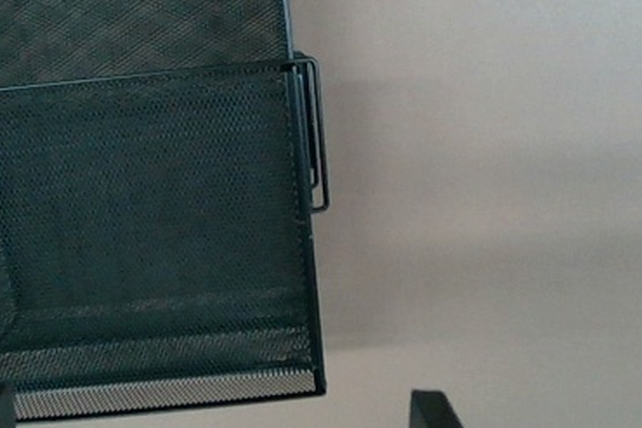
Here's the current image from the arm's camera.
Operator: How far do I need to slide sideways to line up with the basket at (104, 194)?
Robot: 10.9cm to the left.
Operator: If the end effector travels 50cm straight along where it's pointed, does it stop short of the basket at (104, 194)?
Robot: No.
